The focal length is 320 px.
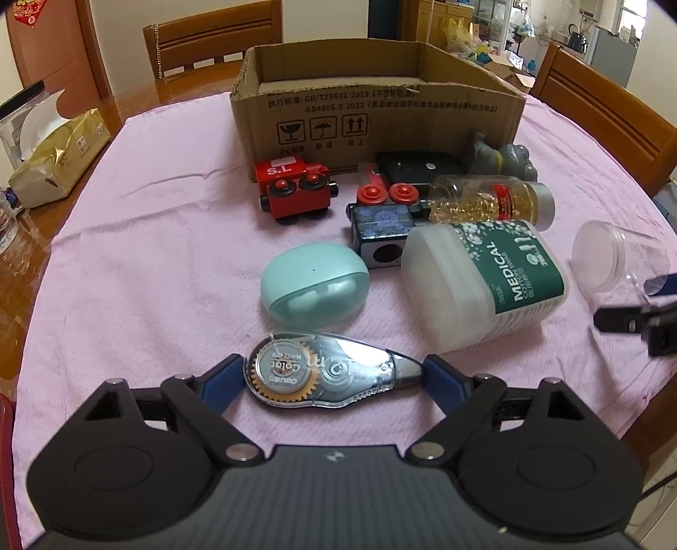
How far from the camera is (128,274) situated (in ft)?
0.609

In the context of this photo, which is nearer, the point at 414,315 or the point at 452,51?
the point at 414,315

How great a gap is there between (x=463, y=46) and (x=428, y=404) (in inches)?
155.19

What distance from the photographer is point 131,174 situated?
10.27 inches

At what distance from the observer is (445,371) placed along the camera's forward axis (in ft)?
0.395

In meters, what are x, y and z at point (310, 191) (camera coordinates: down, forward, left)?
(-0.061, 0.198, 0.016)

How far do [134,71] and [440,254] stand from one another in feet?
7.667

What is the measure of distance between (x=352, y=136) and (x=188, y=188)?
0.467 feet

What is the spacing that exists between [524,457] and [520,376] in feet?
0.384

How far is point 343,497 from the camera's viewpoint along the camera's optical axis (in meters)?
0.047

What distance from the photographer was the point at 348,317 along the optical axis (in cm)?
16.3

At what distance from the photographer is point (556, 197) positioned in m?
0.245

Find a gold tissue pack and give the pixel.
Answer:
(55, 165)

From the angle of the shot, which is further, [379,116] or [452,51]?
[452,51]

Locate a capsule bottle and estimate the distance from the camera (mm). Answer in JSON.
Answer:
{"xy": [491, 201], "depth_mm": 173}

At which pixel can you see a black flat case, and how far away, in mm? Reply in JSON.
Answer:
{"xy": [414, 165], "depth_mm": 225}

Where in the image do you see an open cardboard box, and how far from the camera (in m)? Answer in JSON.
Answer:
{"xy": [381, 114], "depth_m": 0.210}

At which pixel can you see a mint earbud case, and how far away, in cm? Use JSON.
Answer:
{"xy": [315, 288], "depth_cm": 15.6}

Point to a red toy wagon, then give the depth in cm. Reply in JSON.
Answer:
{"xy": [296, 191], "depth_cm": 19.5}

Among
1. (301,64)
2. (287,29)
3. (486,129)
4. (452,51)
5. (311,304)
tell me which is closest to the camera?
(311,304)

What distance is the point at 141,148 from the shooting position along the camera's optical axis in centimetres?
29.3

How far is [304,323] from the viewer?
0.506ft

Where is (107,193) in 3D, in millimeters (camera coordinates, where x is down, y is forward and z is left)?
(-92, 245, 227)
